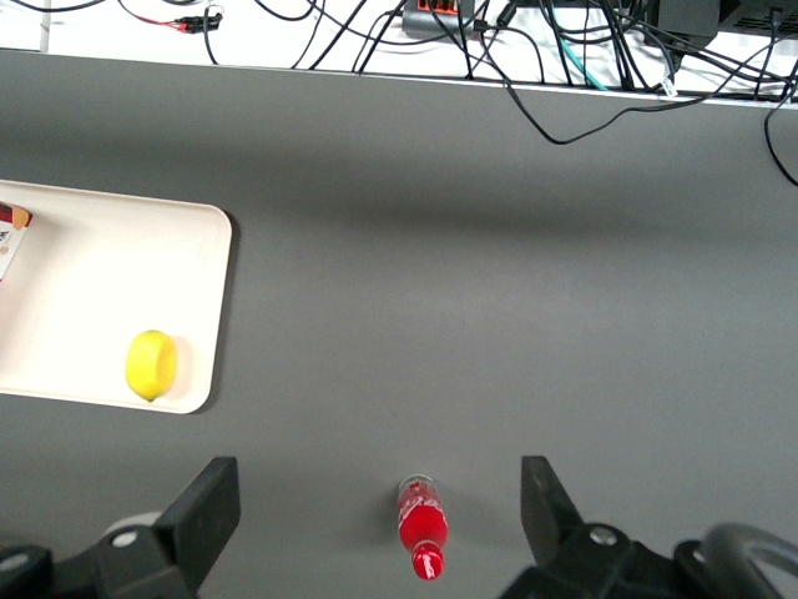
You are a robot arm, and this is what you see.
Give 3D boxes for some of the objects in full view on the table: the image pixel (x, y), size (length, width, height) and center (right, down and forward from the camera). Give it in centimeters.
- red bottle: [423, 525]; [4.7, 4.5, 18.2]; [2.3, 23.6, 52.2] cm

